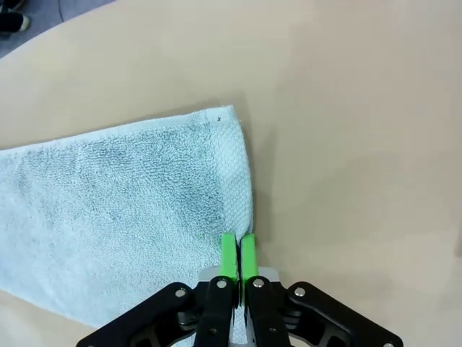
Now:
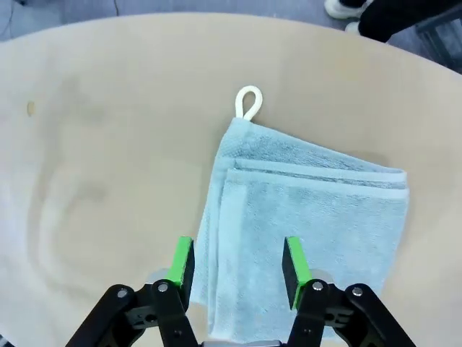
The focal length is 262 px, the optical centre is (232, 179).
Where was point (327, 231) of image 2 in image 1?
[73, 247]
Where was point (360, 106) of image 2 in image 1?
[60, 105]
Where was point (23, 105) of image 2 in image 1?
out of view
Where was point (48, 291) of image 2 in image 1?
out of view
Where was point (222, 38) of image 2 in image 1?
out of view
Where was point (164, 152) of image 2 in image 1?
out of view
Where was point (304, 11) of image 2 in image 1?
out of view
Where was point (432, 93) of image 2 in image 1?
[146, 37]
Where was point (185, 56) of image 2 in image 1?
out of view
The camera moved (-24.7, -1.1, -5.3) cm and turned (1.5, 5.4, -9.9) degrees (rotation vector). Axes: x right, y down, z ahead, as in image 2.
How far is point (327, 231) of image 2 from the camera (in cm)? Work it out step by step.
Same point in image 1: (73, 247)
Lens distortion: too large to triangulate
Depth by eye ≈ 22.6 cm
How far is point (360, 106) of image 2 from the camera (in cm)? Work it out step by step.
Same point in image 1: (60, 105)
Lens distortion: too large to triangulate
Depth by eye ≈ 20.5 cm
